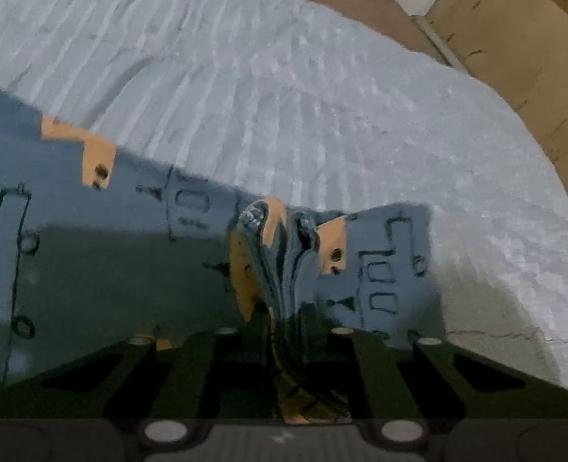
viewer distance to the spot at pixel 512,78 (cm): 89.1
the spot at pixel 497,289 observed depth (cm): 29.9
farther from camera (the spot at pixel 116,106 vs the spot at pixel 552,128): spot at pixel 552,128
